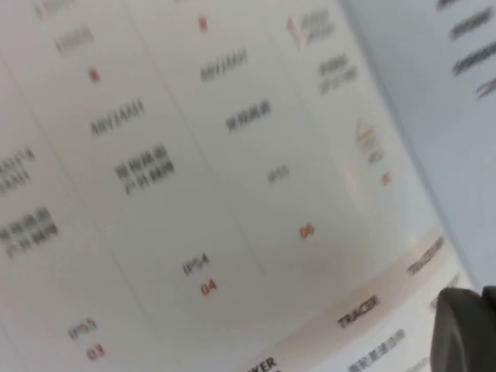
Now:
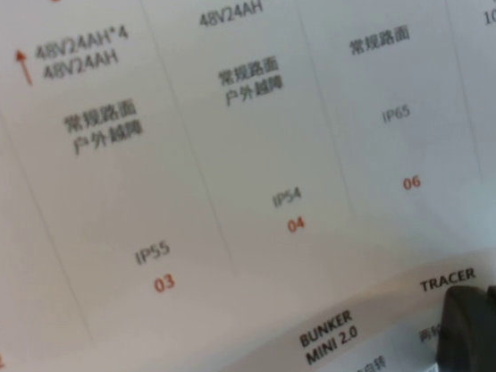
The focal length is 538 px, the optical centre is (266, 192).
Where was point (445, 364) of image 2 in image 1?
on the gripper
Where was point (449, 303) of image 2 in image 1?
on the gripper
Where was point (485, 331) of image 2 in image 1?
on the gripper
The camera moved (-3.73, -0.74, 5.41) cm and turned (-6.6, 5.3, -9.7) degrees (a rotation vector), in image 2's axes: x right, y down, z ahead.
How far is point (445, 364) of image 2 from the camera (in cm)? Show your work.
In image 1: it moves with the camera, so can't triangulate
Depth by eye ≈ 11.0 cm
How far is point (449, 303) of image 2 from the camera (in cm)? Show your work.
In image 1: it moves with the camera, so can't triangulate
Depth by eye ≈ 10.8 cm
